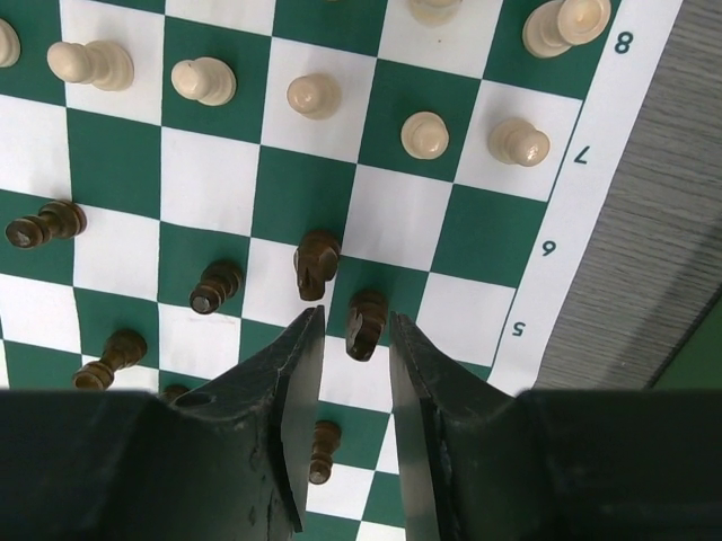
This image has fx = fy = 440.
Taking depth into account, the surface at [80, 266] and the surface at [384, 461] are 16.6 cm apart.
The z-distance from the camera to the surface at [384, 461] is 21.9 cm.
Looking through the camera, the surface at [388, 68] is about 15.2 cm away.
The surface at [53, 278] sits 18.9 cm from the camera.
